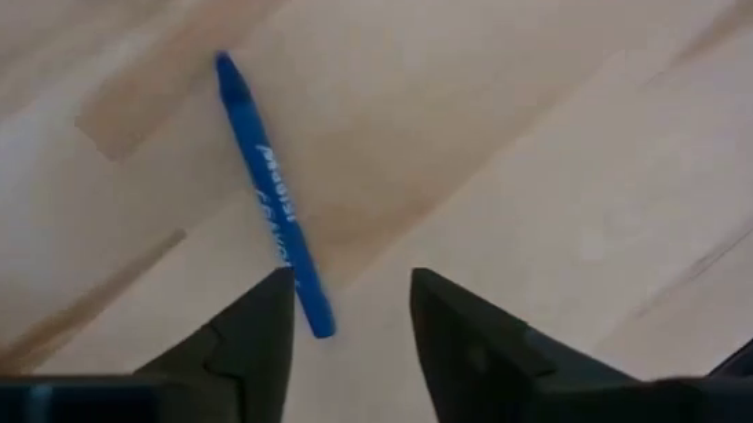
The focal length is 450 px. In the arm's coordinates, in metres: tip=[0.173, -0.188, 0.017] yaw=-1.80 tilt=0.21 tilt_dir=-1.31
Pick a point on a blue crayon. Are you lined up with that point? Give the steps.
Blue crayon: pixel (276, 199)
Going straight down, the gripper lands at: (330, 244)
Gap right in the picture: about -0.018 m
Gap up in the picture: about 0.017 m
Picture right, in the arm's axes = (cos(yaw), sin(yaw)) = (cos(-1.80), sin(-1.80)) = (-0.227, -0.974)
Picture up, in the arm's axes = (-sin(yaw), cos(yaw)) = (0.974, -0.227)
Move = gap right * picture right + gap up * picture up = -0.018 * (-0.227, -0.974) + 0.017 * (0.974, -0.227) = (0.021, 0.014) m
New position = tip + move = (0.173, -0.188) + (0.021, 0.014) = (0.194, -0.174) m
Distance to move = sqrt(0.021^2 + 0.014^2) = 0.025 m
Lined up (within 0.02 m)? 0.025 >= 0.02, so no
